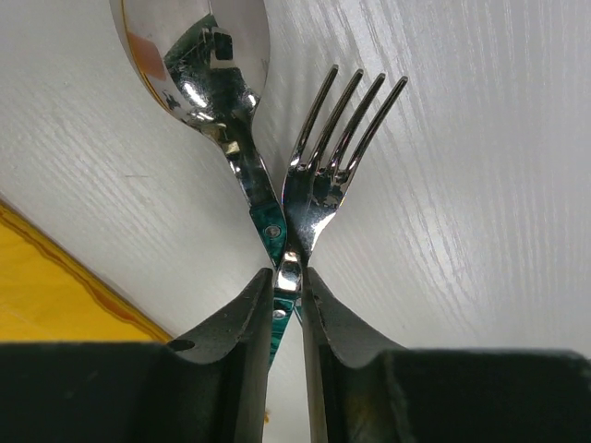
### What's the sideways correction so the jaws line up with the fork in centimetres?
Right 1.1 cm.

### Ignoring left-right and up-down, how far ahead of the fingers along the gripper's pointing direction is the fork in centimetres?
1.6 cm.

